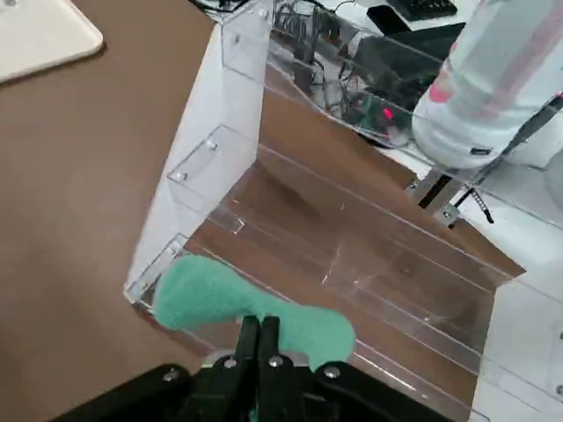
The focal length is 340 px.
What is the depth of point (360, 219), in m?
0.435
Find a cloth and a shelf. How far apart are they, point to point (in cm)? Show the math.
Cloth: pixel (231, 301), depth: about 15.7 cm
Shelf: pixel (352, 251), depth: about 40.9 cm
Difference across the image: about 10.7 cm
Depth difference = 40.9 - 15.7 = 25.2 cm
Distance = sqrt(difference across the image^2 + depth difference^2) = sqrt(10.7^2 + 25.2^2) = 27.4 cm
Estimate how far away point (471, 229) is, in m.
0.440
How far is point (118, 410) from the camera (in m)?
0.088
